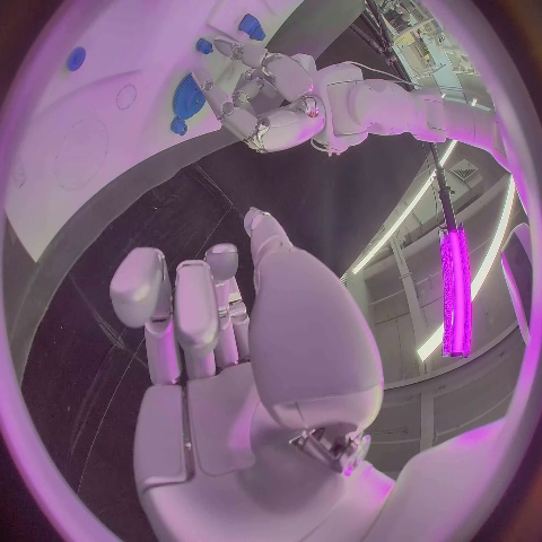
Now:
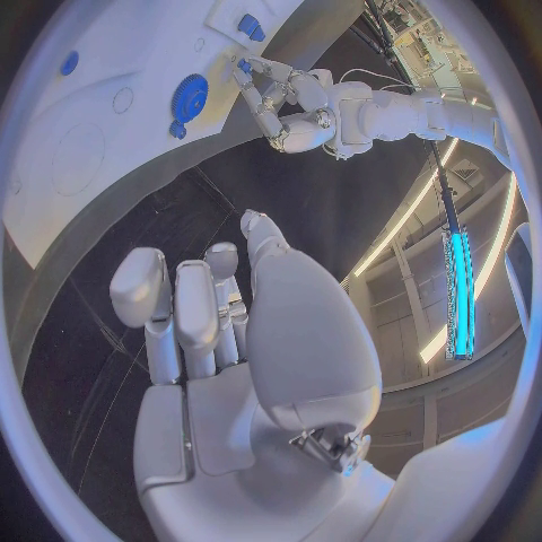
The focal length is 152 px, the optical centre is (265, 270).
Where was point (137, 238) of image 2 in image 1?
[136, 234]
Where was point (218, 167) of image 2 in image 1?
[217, 164]
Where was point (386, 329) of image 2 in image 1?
[384, 327]
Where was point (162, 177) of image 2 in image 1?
[162, 173]
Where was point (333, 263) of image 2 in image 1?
[331, 261]
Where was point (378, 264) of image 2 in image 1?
[376, 262]
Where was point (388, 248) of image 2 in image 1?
[387, 247]
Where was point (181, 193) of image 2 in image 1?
[180, 190]
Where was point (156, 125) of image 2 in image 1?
[158, 122]
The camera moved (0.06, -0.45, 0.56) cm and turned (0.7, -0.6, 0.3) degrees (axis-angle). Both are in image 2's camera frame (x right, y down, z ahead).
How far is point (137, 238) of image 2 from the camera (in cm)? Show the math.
Same point in image 1: (136, 234)
Lens distortion: too large to triangulate
Depth ~ 54.9 cm
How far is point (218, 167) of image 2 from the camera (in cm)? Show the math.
Same point in image 1: (217, 164)
Lens distortion: too large to triangulate
Depth ~ 84.9 cm
